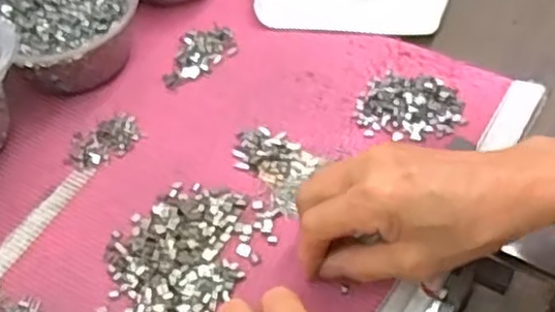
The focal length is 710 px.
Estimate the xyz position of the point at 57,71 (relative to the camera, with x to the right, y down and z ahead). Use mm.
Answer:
(-155, -59, 499)

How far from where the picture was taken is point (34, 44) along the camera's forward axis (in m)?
0.498

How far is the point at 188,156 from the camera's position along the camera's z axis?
18.98 inches

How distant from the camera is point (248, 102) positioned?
1.657ft

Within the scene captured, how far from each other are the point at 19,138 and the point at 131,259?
142 millimetres

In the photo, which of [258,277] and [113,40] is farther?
[113,40]

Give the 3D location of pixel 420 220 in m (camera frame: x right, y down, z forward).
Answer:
(0.069, 0.031, 0.347)

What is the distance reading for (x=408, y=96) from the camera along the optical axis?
48.5 cm

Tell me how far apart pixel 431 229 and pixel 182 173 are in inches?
7.44

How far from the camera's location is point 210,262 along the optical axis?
1.390 ft

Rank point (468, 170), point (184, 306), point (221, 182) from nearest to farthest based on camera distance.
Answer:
point (468, 170) < point (184, 306) < point (221, 182)

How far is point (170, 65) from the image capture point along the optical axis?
0.536m

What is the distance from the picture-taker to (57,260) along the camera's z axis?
1.443ft

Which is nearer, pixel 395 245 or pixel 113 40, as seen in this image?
pixel 395 245

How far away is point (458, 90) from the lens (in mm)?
492

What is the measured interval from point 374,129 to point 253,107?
87mm

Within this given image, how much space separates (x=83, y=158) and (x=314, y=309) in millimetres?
193

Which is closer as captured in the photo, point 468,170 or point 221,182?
point 468,170

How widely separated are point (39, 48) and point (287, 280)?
0.780 ft

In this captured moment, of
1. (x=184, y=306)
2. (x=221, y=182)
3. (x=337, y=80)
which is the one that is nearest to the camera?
(x=184, y=306)

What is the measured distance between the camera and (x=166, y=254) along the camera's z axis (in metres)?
0.422

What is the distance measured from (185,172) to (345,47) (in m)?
0.157

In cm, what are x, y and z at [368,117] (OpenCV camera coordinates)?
(6.2, -2.6, 48.5)
